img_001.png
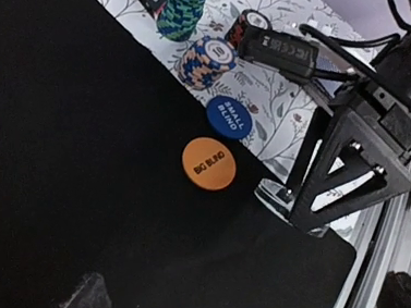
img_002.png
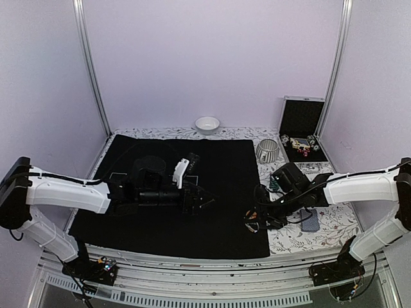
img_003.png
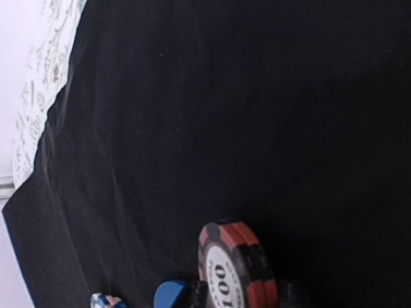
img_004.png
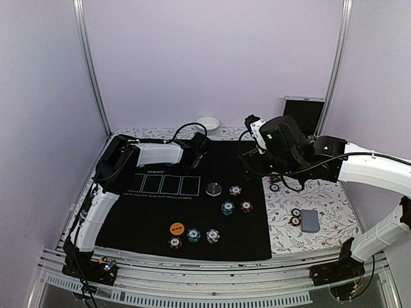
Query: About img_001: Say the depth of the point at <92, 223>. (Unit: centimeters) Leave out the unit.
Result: 25.2
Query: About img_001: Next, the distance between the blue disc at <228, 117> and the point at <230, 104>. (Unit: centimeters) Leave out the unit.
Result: 1.6
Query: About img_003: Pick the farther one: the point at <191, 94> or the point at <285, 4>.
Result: point at <191, 94>
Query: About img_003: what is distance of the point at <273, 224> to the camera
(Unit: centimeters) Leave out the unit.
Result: 9.9
